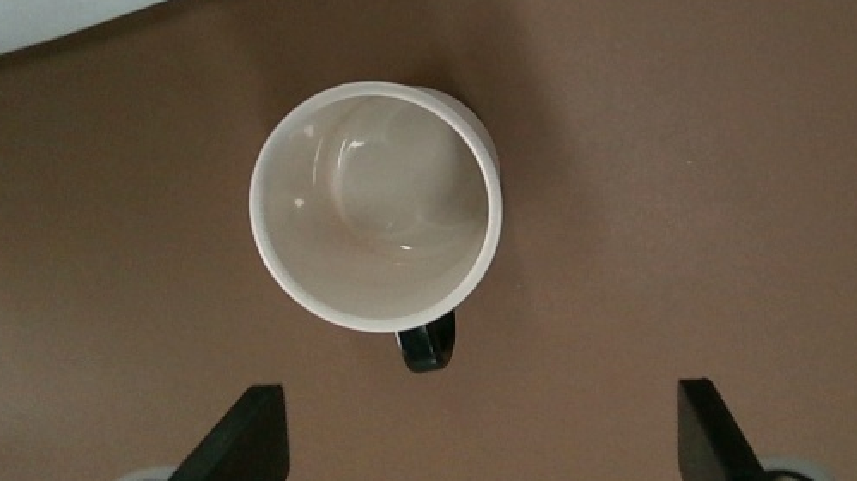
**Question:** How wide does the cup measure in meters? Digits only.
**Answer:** 0.097

